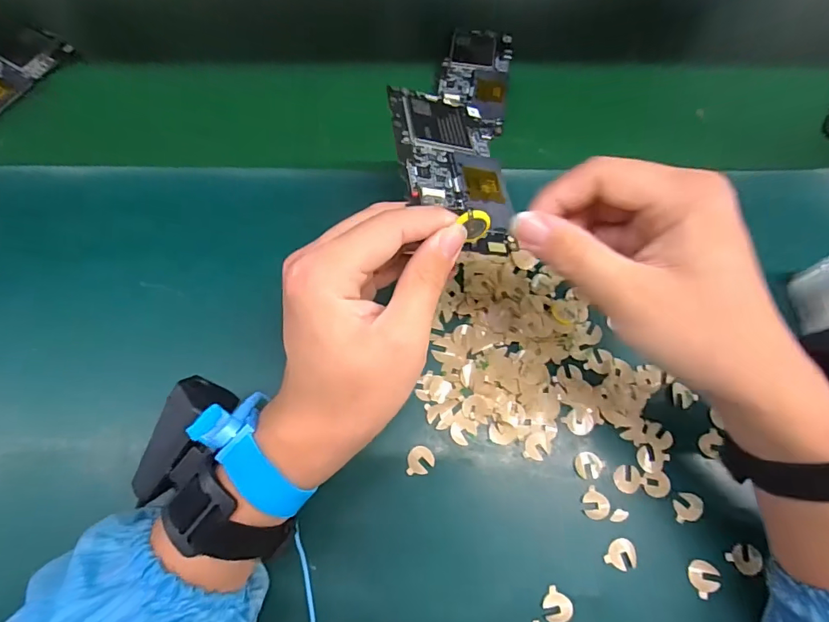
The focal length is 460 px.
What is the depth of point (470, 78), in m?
0.42
